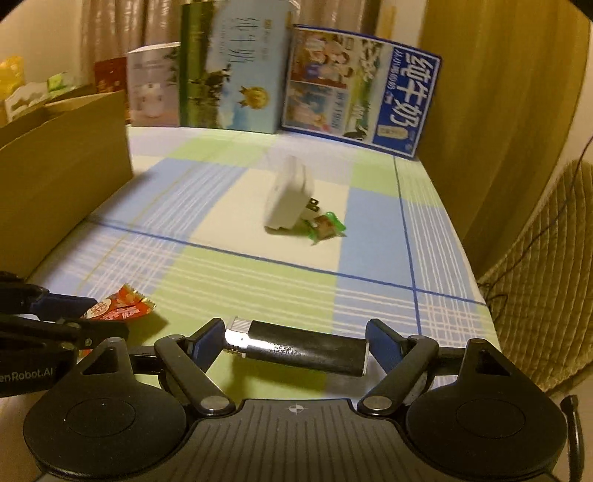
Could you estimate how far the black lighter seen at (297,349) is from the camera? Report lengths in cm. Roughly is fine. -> It's about 13 cm away.
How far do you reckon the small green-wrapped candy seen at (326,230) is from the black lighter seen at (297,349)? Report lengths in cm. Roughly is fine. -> 17 cm
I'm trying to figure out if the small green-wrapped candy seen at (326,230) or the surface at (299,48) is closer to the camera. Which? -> The small green-wrapped candy seen at (326,230) is nearer.
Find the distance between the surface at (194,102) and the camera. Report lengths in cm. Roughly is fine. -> 47 cm.
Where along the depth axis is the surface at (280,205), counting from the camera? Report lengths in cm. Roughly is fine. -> It's roughly 26 cm from the lens.
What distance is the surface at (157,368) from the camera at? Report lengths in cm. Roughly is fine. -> Maybe 8 cm.
